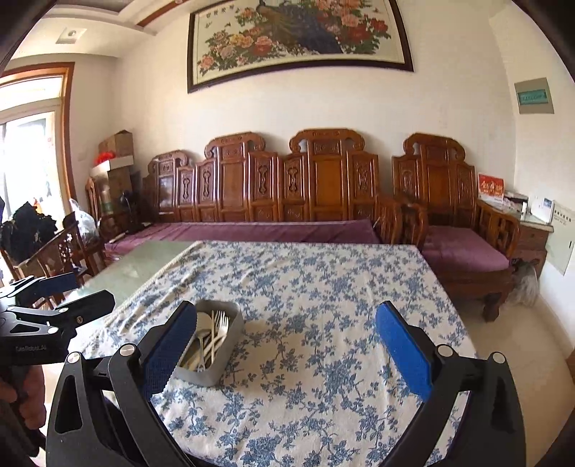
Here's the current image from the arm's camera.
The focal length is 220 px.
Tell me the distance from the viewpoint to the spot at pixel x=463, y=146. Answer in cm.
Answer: 115.3 centimeters
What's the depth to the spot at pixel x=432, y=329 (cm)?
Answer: 41.3 centimeters
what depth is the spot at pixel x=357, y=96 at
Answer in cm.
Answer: 125.7 centimeters
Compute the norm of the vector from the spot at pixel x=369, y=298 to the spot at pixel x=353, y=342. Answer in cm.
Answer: 16.6 centimeters
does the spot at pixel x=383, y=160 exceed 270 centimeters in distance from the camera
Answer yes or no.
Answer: No
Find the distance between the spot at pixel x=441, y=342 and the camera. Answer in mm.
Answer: 370 millimeters
